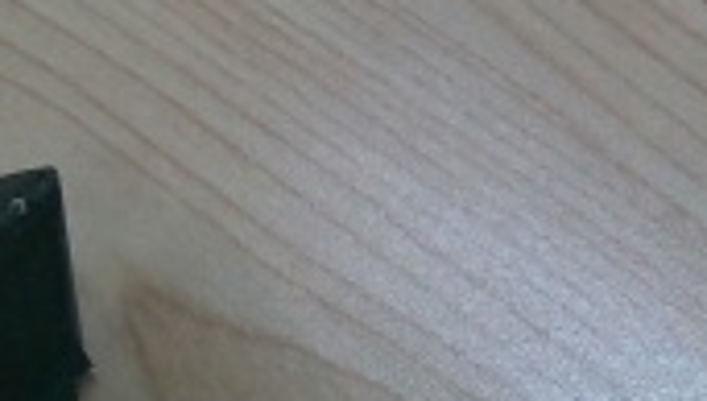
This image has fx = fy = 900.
Question: does the spot at pixel column 336, row 196 sit further than 2 in away from the lens
True or false?
Answer: true

Question: the depth at the spot at pixel column 295, row 266 in inches?
Answer: 4.1 in

Question: How far would I have to move to get from the spot at pixel column 105, row 262 to the spot at pixel column 295, row 266 in a straight line in inches?
Answer: 0.9 in

Question: How far would I have to move to get from the spot at pixel column 564, row 341 to the spot at pixel column 336, row 196 in a straight line in inches?
Answer: 1.2 in

Question: Is the spot at pixel column 233, row 345 more than 2.2 in from where the picture was taken? True or false?
Answer: true

Question: In this picture, how far from the camera is the spot at pixel column 105, row 262 in inches?
Answer: 4.2 in

Question: Estimate how far from the lens the spot at pixel column 531, row 76 is. (Unit: inches)
Answer: 4.3 in

Question: In this picture, how far from the camera is the spot at pixel column 564, row 341 in inches?
Answer: 3.8 in

